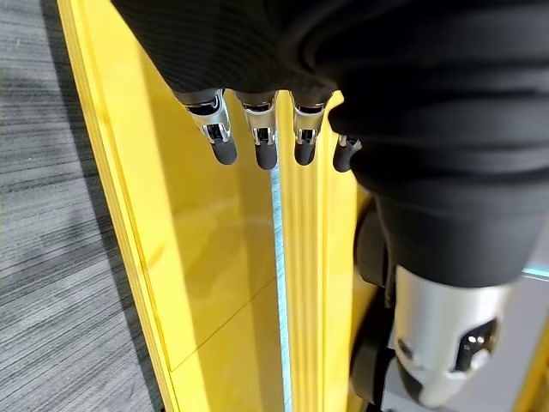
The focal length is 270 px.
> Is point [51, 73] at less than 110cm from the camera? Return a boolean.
True
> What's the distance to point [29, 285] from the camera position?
Roughly 49.5cm.
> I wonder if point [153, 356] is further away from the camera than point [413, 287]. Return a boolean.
True
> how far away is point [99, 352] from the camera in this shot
Roughly 61.0cm.
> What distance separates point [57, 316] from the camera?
Roughly 53.6cm.
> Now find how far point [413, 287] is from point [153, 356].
Roughly 60.9cm.
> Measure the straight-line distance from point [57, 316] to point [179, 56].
Roughly 66.4cm.
